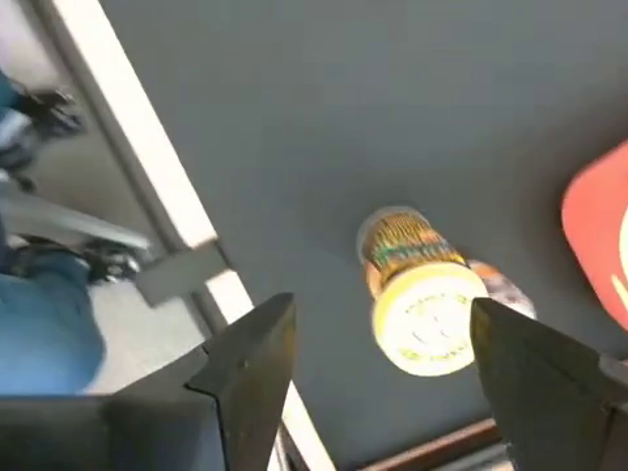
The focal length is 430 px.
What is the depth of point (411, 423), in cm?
30.9
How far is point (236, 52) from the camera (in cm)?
23.7
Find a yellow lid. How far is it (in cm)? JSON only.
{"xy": [421, 305], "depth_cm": 17.3}
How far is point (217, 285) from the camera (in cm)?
27.0
